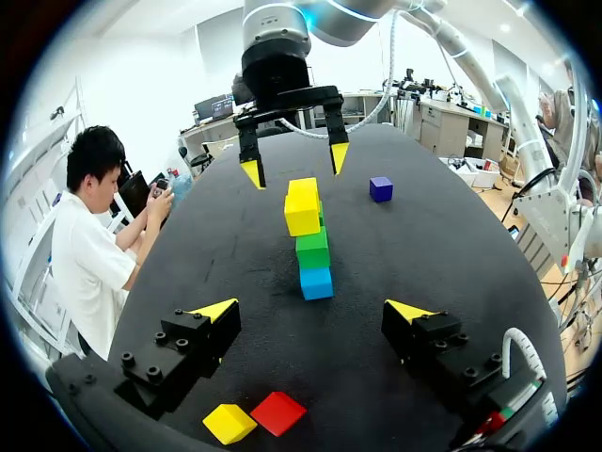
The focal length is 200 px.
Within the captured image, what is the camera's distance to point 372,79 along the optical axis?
2.154 meters

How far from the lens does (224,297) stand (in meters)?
0.221

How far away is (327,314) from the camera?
0.191 metres

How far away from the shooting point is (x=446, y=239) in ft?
0.769

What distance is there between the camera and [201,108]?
7.252ft

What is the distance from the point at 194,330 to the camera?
59mm

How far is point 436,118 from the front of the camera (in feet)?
4.562

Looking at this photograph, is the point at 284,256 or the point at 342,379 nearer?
the point at 342,379

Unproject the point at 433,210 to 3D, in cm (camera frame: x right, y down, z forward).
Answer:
(20.3, -3.3, 28.2)

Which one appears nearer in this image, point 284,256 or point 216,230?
point 284,256

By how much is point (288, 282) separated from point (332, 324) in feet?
0.241

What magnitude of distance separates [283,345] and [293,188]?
0.162m

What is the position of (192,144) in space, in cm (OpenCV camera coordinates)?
(-177.5, -129.2, 239.4)

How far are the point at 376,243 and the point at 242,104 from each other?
2.940 metres

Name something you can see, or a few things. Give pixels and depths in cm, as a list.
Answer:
- purple cube (381, 188): 29.8 cm

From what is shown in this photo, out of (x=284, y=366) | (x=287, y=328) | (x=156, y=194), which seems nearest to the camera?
(x=284, y=366)

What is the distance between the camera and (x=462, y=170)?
4.676 ft

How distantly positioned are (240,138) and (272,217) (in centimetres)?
14.5
